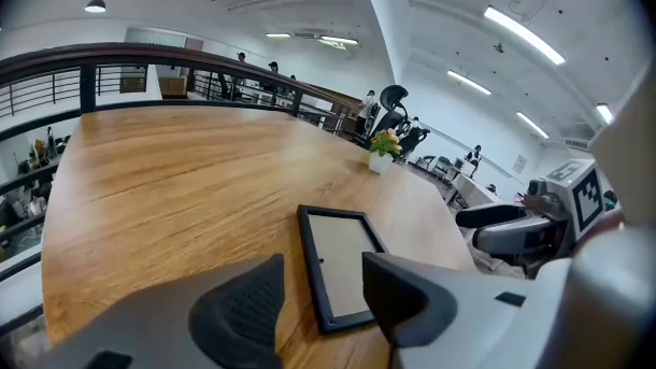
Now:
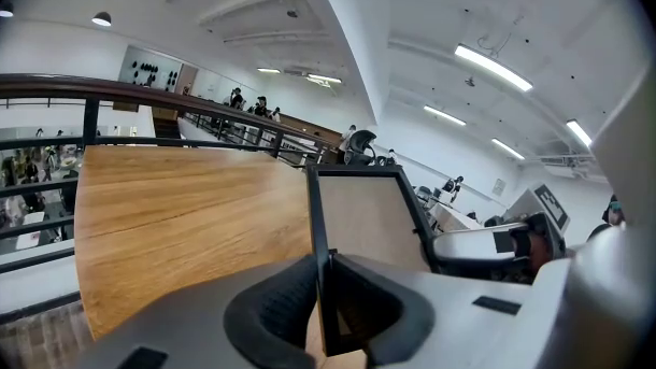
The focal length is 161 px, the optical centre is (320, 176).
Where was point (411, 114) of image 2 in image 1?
[433, 79]
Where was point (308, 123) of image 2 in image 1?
[322, 88]
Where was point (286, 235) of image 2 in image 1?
[333, 193]
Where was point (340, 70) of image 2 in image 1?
[356, 30]
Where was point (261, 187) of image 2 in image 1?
[289, 142]
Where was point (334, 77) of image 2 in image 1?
[350, 39]
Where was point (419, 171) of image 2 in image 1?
[440, 141]
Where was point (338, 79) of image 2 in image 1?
[354, 40]
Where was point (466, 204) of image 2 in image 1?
[486, 178]
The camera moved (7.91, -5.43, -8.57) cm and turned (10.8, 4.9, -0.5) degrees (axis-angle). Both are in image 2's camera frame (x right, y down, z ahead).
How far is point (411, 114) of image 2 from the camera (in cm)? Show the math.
Same point in image 1: (433, 79)
Lens distortion: too large to triangulate
Estimated depth ~ 468.3 cm
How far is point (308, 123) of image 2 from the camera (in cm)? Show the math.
Same point in image 1: (322, 88)
Lens distortion: too large to triangulate
Estimated depth ~ 547.7 cm
